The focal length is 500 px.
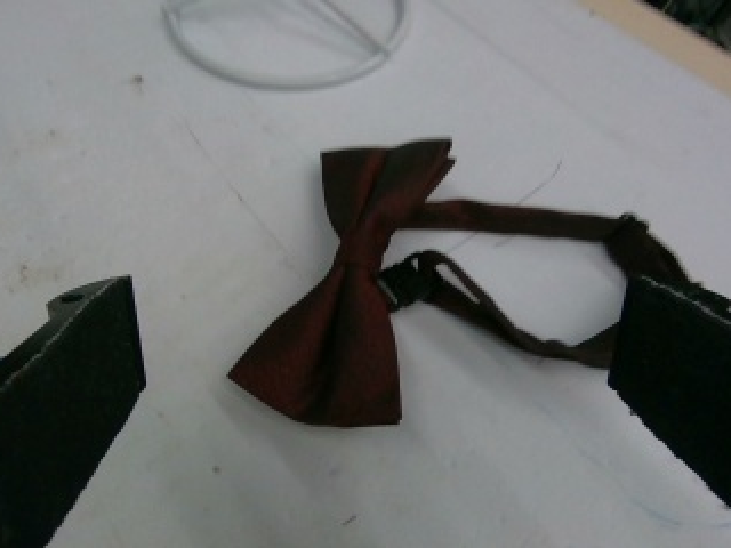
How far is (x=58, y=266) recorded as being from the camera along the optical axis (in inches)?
6.93

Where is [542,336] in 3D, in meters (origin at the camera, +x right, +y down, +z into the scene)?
(0.063, 0.022, 0.183)

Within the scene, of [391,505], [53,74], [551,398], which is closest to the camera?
[391,505]

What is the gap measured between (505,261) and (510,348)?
0.117 feet

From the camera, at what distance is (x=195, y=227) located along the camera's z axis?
0.624 ft

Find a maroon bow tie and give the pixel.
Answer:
[352,297]

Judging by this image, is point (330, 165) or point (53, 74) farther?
point (53, 74)

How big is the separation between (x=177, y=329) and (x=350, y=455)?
7.3 centimetres

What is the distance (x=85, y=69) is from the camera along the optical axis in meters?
0.226

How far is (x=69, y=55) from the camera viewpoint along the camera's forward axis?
230 millimetres

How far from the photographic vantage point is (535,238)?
204 millimetres

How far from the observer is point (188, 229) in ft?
0.621

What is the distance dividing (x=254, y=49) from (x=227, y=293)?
0.136m

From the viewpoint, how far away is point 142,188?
19.6 centimetres

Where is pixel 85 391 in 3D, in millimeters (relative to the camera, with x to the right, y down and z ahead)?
(-41, 17, 69)

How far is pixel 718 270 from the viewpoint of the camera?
0.205 m

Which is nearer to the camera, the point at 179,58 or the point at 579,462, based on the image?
the point at 579,462

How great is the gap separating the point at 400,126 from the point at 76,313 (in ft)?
0.600
